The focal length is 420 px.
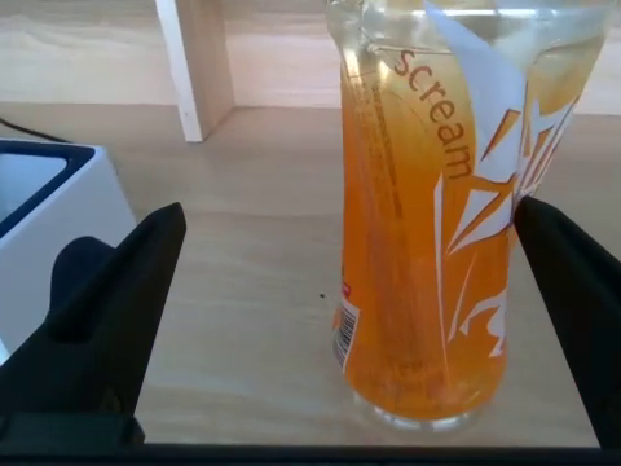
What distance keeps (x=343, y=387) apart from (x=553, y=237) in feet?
0.406

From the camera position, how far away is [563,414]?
0.579ft

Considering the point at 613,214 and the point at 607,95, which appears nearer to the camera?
the point at 613,214

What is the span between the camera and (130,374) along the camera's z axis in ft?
0.281

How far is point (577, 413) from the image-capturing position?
0.177 m

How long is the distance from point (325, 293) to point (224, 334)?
0.197 ft

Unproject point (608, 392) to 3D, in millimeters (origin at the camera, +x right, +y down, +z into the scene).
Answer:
(58, 31, 79)

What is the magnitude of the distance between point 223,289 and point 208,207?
0.091 m

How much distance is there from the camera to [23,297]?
20.2 cm

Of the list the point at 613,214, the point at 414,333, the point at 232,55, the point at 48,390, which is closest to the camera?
the point at 48,390

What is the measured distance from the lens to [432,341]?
139mm

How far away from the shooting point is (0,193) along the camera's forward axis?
9.16 inches

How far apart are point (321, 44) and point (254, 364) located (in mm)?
346

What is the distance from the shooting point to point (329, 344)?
0.211 m

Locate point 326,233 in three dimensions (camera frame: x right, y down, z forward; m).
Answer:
(0.011, 0.001, 0.285)

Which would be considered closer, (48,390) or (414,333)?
(48,390)

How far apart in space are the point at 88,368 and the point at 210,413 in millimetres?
127

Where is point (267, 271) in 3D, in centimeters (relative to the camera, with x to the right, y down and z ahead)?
(-2.6, 2.4, 25.8)

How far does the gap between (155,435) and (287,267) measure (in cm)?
11.6

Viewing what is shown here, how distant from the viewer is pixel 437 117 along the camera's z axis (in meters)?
0.094

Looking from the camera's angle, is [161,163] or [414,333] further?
[161,163]

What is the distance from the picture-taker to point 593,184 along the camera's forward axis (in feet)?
1.060

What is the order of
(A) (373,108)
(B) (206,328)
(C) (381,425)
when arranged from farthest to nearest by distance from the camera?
(B) (206,328), (C) (381,425), (A) (373,108)
